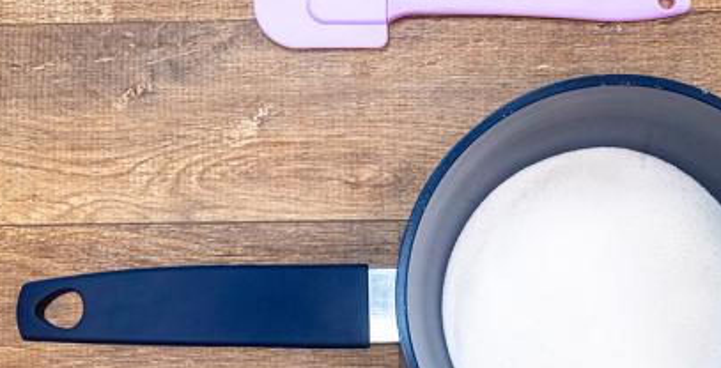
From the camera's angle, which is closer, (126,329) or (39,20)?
(126,329)

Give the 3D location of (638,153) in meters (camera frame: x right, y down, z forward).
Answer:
(0.13, -0.01, 0.56)

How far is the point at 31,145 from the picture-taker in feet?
2.08

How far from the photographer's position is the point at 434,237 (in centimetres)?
52

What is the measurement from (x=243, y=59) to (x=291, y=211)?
9 centimetres

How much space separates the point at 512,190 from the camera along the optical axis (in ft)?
1.84

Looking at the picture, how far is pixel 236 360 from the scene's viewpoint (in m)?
0.61

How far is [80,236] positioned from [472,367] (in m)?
0.22

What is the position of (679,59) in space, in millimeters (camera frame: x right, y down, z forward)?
(165, -65, 600)

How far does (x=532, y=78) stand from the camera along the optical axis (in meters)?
0.60

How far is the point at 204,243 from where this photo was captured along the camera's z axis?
0.62 metres

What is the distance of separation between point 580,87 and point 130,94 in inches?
10.2

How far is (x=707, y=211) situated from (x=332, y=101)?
7.9 inches

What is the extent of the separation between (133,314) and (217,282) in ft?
0.14

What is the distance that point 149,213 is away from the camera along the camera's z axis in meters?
0.62

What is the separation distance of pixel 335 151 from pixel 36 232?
16 cm

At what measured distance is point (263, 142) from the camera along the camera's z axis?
0.62 metres

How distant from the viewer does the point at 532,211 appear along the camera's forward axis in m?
0.56

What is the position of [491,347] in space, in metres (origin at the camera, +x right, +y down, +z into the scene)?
(0.06, 0.08, 0.55)
